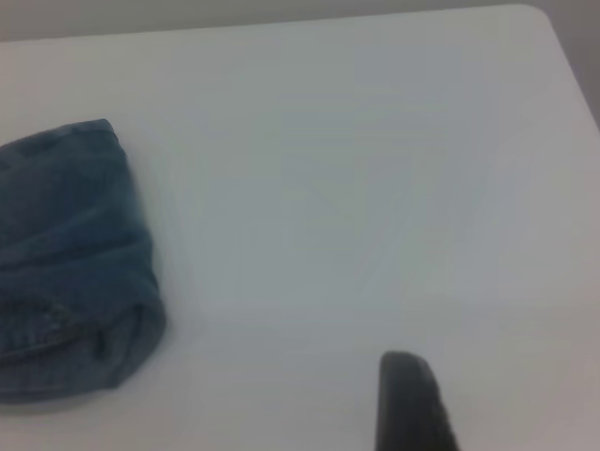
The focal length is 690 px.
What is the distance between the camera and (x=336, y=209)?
550 millimetres

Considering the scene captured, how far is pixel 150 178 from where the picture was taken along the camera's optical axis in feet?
1.902

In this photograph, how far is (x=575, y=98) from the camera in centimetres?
61.7

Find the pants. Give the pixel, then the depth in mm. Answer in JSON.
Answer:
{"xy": [34, 266], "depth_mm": 485}

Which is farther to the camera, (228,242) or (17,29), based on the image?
(17,29)

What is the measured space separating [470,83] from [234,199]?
248 mm

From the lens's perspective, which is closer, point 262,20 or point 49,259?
point 49,259

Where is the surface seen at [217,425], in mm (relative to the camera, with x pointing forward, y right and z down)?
(445, -53, 129)

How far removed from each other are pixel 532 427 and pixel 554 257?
0.443 feet

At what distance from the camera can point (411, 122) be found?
60.8cm

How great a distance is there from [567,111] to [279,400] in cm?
36.0

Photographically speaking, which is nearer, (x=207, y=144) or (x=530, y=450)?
(x=530, y=450)

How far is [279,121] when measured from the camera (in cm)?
61.6

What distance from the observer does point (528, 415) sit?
0.441 m

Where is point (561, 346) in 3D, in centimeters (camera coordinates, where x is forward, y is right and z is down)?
(46.9, 17.3, 8.0)

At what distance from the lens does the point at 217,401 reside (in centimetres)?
45.4

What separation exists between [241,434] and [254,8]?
0.467 m

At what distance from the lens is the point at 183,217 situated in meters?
0.551
